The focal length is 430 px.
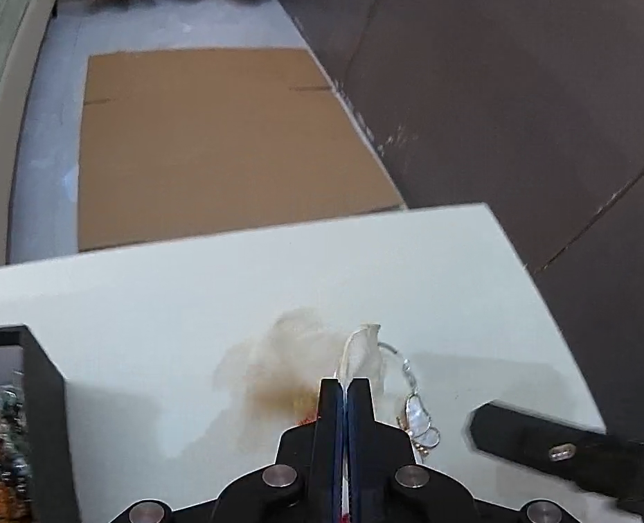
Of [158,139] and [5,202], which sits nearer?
[5,202]

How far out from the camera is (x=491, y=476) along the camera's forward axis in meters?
0.191

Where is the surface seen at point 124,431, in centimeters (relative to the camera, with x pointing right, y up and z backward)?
(-8.7, -7.2, -16.1)

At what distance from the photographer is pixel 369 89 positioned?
99.2cm

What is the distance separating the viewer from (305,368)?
20.1cm

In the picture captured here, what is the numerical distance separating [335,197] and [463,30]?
0.431m

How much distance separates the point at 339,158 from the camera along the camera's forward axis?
960mm

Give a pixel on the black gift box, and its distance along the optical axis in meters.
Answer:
[50,374], 0.140 meters

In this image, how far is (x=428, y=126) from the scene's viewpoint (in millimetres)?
827

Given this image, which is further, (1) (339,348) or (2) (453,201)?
(2) (453,201)

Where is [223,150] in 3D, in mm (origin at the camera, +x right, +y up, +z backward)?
(-213, 239, -880)

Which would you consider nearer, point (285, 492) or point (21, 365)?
point (285, 492)

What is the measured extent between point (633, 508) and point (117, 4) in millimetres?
1633

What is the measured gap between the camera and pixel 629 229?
18.77 inches

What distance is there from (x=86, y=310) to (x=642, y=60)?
65.3cm

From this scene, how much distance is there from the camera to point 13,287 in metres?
0.178

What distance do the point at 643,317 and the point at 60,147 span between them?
1.100 meters

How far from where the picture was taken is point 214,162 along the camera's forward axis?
855 mm
